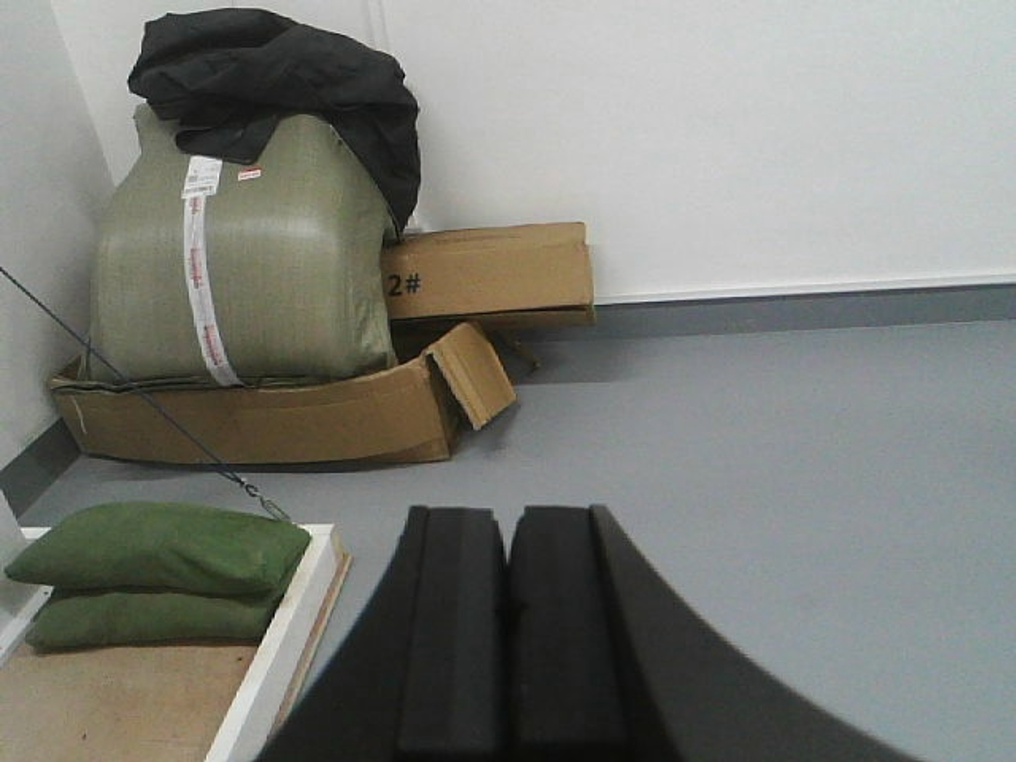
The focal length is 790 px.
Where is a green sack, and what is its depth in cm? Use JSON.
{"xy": [238, 262], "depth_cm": 155.1}
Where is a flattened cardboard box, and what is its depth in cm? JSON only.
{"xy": [286, 416], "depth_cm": 164.7}
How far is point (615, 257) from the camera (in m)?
2.044
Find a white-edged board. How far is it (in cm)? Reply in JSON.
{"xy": [294, 635], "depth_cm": 124.0}
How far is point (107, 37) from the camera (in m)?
1.937
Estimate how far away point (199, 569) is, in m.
1.249
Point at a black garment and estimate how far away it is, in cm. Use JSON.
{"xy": [286, 80], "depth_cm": 163.7}
